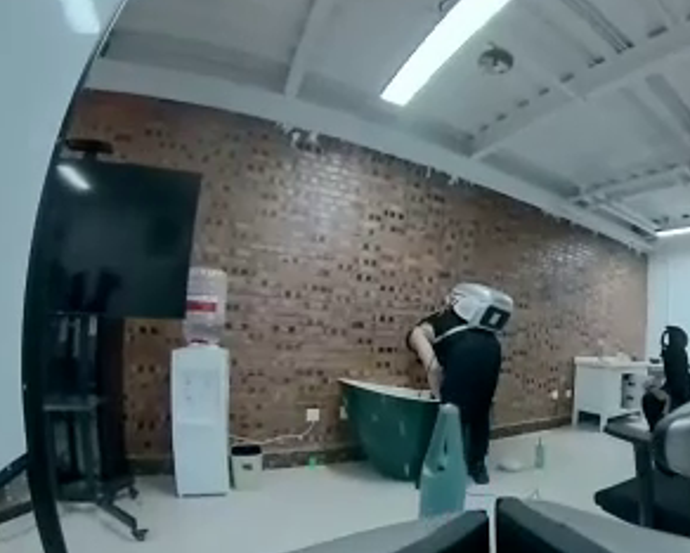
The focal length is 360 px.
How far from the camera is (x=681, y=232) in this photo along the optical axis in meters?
3.35

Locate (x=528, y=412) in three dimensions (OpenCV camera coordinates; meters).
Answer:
(1.793, 1.387, 3.112)

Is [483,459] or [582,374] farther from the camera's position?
[582,374]

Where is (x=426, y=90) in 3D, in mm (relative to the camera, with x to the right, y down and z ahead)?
(546, -1467, 2681)

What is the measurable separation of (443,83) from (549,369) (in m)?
2.95

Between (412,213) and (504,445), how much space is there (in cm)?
224.8

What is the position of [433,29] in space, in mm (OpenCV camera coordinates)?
(335, -1211, 1584)

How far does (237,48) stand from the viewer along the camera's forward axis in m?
2.53

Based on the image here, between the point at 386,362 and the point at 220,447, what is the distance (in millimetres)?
1321

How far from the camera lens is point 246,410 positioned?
243.0 cm

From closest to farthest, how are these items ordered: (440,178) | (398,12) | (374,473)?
1. (398,12)
2. (374,473)
3. (440,178)

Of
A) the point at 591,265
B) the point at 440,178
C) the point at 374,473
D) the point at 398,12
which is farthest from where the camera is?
the point at 591,265

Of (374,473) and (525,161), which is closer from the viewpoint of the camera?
(374,473)

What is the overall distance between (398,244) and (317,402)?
1.35 m

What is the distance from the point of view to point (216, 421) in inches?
79.53

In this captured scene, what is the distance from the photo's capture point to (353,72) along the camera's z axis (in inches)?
103.25

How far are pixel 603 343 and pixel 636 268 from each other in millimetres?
1426

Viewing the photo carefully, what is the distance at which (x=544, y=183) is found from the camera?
344.7cm

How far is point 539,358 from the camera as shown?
322.7 cm

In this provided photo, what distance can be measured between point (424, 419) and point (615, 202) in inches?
134.18

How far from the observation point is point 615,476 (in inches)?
72.06

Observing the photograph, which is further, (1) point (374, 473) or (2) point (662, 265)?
(2) point (662, 265)

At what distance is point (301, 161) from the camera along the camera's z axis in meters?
2.73
